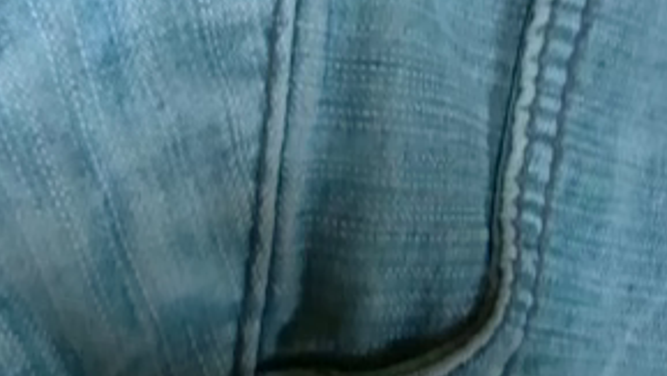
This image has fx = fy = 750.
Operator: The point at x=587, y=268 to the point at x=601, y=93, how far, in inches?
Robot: 1.1 inches
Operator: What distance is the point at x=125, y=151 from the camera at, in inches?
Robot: 3.6 inches
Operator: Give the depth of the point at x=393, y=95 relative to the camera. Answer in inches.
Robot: 4.1 inches
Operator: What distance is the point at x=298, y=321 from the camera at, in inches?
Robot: 4.1 inches
